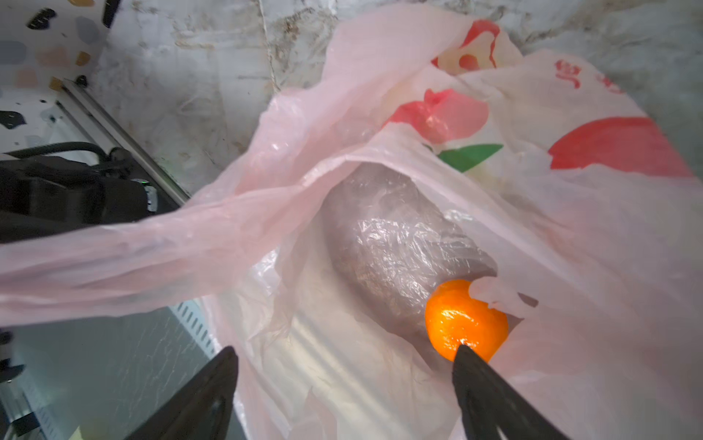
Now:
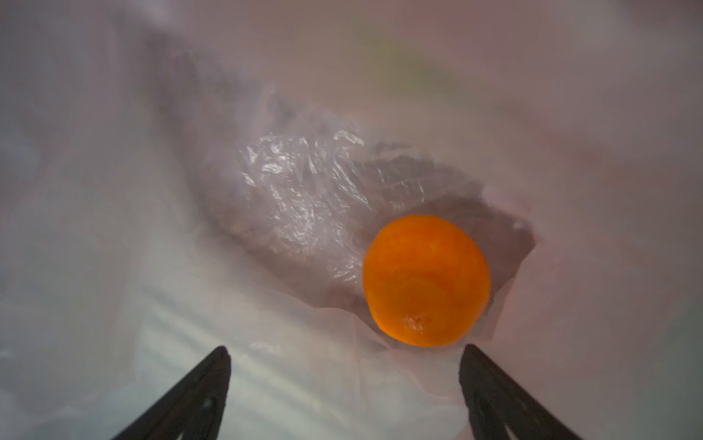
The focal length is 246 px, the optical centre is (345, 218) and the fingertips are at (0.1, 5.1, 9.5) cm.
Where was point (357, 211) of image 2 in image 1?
[424, 271]
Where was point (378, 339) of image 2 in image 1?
[429, 365]
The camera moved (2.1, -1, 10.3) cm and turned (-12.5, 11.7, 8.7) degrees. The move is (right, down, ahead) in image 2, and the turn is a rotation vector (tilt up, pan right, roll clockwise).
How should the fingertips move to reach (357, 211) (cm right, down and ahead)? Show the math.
Match in image 1: (424, 271)
Lens distortion: small
Corrected for the turn = (424, 271) rotated by (12.5, -11.7, -8.7) degrees = (373, 207)
Shift in x = 373 - 357 = 16 px
Pixels from centre = 373 - 345 = 28 px
Depth = (focal length * move right - pixels from centre * move ahead) / shift = (246 * 2.1 - 28 * 10.3) / 16 = (516.6 - 288.4) / 16 = 228.2 / 16 = 14.3 cm
Right of the camera = (x - centre x) * depth / focal length = (357 - 345) * 14.3 / 246 = 0.7 cm
Down from the camera = (y - centre y) * depth / focal length = (211 - 218) * 14.3 / 246 = -0.4 cm
Offset = (right, down, depth) - fingertips = (0.7, -0.4, 14.3) - (0.1, 5.1, 9.5) = (0.6, -5.5, 4.8) cm
Between the fingers? no
